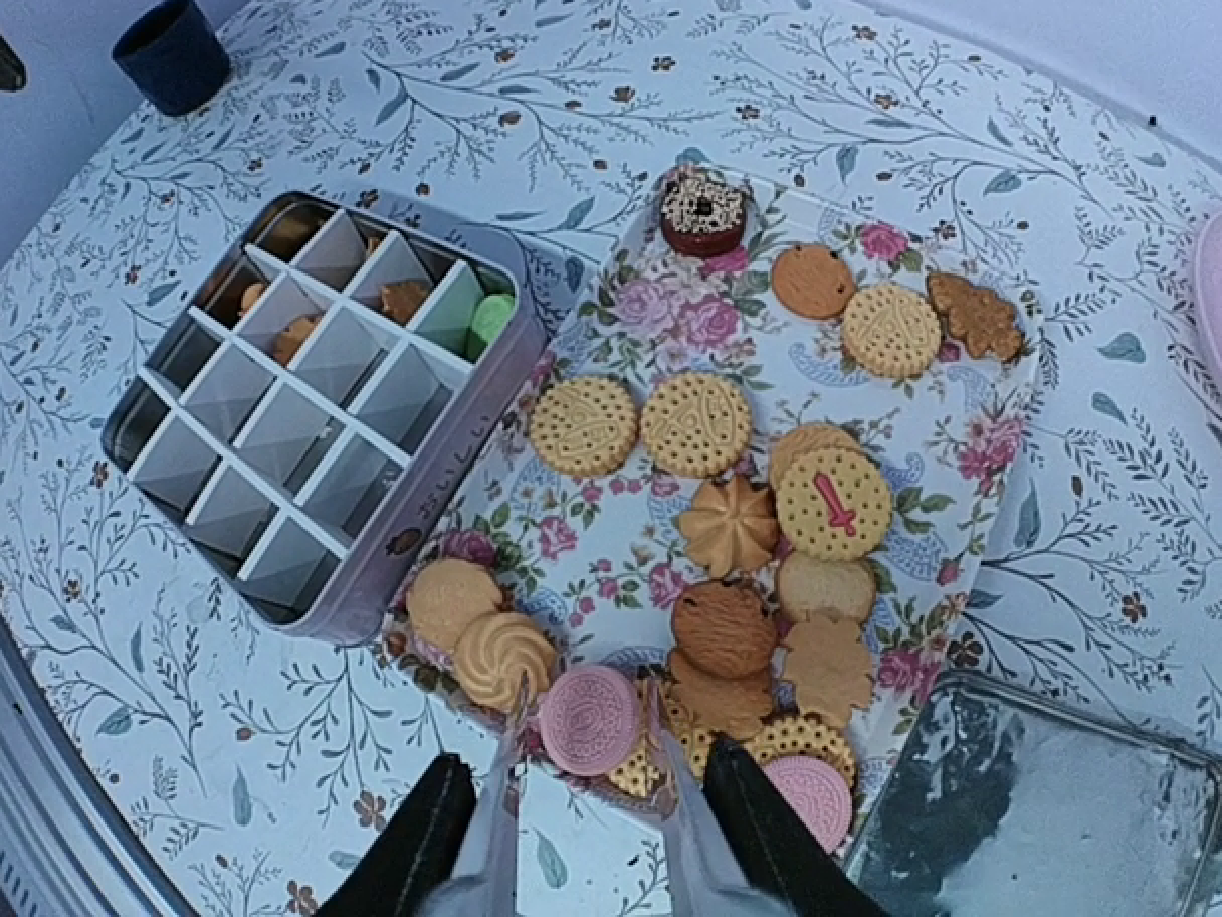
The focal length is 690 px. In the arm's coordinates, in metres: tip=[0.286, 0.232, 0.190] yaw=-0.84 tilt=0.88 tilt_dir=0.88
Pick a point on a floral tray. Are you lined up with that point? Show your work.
Floral tray: at (585, 554)
Where the gripper would land, going straight down: (671, 741)
Gap right in the picture: about -0.032 m
Gap up in the picture: about 0.081 m
Picture right, in the arm's axes = (cos(yaw), sin(yaw)) = (cos(-0.84), sin(-0.84)) = (0.667, -0.745)
Picture up, in the arm's axes = (-sin(yaw), cos(yaw)) = (0.745, 0.667)
Move = gap right * picture right + gap up * picture up = -0.032 * (0.667, -0.745) + 0.081 * (0.745, 0.667) = (0.039, 0.078) m
Target = tip + move = (0.286, 0.232) + (0.039, 0.078) = (0.325, 0.310) m
Length of the move = sqrt(0.039^2 + 0.078^2) = 0.087 m
Lined up (within 0.02 m)? 0.087 >= 0.02, so no
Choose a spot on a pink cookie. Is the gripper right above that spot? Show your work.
Pink cookie: at (589, 714)
Where the gripper would land, going straight down: (671, 741)
Gap right in the picture: about -0.029 m
Gap up in the picture: about 0.013 m
Picture right, in the arm's axes = (cos(yaw), sin(yaw)) = (cos(-0.84), sin(-0.84)) = (0.667, -0.745)
Picture up, in the arm's axes = (-sin(yaw), cos(yaw)) = (0.745, 0.667)
Move = gap right * picture right + gap up * picture up = -0.029 * (0.667, -0.745) + 0.013 * (0.745, 0.667) = (-0.010, 0.030) m
Target = tip + move = (0.286, 0.232) + (-0.010, 0.030) = (0.276, 0.262) m
Length of the move = sqrt((-0.010)^2 + 0.030^2) = 0.032 m
Lined up (within 0.02 m)? 0.032 >= 0.02, so no
